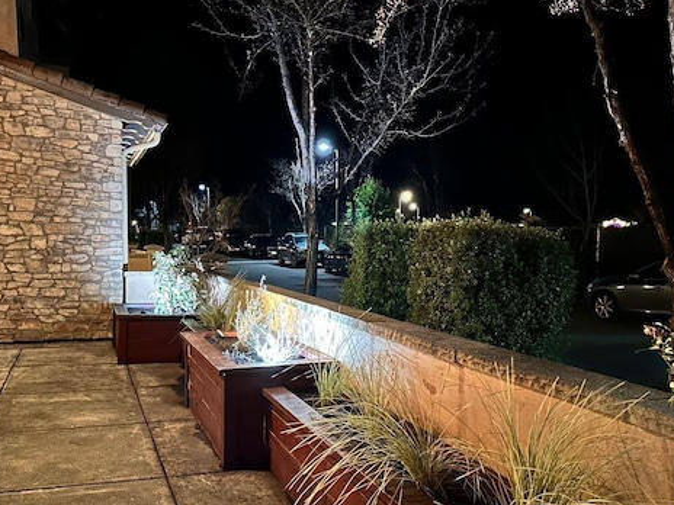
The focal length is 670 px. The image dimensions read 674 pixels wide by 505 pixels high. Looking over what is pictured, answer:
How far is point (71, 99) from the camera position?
9.10m

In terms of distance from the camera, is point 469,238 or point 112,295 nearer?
point 469,238

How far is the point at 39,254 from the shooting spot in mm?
8921

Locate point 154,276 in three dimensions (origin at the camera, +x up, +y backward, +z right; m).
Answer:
(-0.32, -8.87, -2.45)

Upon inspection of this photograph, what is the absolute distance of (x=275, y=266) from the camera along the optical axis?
1197 inches

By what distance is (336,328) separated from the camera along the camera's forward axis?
200 inches

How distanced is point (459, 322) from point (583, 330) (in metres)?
7.45

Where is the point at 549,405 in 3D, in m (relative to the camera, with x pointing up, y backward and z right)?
(-0.65, -2.82, 0.90)

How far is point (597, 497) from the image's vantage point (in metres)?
2.40

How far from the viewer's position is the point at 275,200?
47594 millimetres

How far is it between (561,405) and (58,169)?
26.5 ft

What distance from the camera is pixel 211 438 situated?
460 centimetres

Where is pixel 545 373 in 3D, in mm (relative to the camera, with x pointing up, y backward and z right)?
(-548, -3013, 939)

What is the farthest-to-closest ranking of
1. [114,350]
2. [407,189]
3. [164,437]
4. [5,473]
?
[407,189]
[114,350]
[164,437]
[5,473]

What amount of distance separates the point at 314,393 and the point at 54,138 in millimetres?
6489

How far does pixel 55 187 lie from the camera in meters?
9.00

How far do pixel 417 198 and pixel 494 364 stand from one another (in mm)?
31732

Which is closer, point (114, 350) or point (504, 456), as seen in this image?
point (504, 456)

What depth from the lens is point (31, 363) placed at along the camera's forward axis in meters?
7.66

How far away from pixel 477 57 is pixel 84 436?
33.0 ft

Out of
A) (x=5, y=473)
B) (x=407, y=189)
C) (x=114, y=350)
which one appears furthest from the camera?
(x=407, y=189)

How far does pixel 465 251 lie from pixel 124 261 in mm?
5886

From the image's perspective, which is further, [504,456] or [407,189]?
[407,189]
